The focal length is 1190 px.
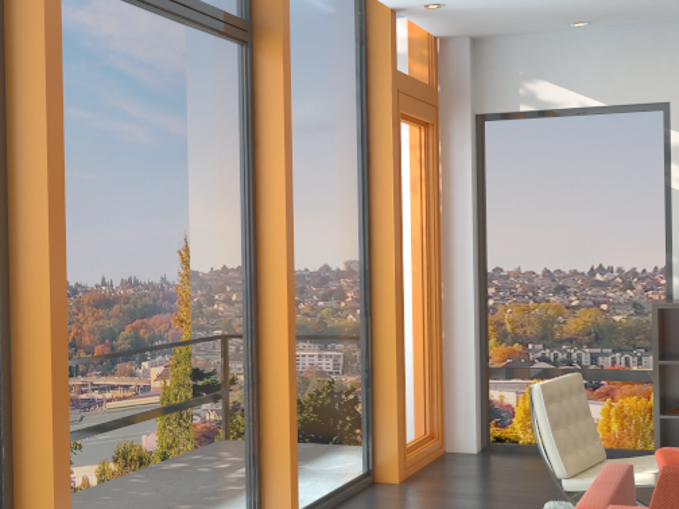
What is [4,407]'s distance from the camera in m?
4.02

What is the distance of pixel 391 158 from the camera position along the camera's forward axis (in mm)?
7951

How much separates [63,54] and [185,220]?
1.19 m

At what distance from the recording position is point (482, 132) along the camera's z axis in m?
9.26

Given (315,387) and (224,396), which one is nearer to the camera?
(224,396)

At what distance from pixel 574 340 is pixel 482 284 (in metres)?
0.79

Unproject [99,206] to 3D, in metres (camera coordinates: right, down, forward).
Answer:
(-0.96, -0.19, 4.70)

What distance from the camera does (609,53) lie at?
8.92 m

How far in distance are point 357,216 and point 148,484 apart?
319cm

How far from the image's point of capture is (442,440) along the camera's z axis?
29.9ft

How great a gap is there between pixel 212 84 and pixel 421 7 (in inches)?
103

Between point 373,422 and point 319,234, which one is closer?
point 319,234

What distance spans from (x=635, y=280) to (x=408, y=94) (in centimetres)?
221

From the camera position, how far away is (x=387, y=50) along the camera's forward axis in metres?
7.96

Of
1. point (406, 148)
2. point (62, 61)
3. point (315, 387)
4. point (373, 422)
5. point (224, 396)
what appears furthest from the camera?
point (406, 148)

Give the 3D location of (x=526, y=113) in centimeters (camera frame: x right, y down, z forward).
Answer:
(140, -106, 916)

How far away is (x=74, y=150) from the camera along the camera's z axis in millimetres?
4538

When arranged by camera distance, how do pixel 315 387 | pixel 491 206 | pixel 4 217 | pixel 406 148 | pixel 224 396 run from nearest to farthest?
pixel 4 217 → pixel 224 396 → pixel 315 387 → pixel 406 148 → pixel 491 206

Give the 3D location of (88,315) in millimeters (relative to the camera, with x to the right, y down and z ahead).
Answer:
(-983, 240, 4613)

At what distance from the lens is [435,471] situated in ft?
27.5

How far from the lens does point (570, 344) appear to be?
9096 mm

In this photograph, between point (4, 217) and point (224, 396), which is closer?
point (4, 217)

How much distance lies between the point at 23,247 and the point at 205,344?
5.61 feet
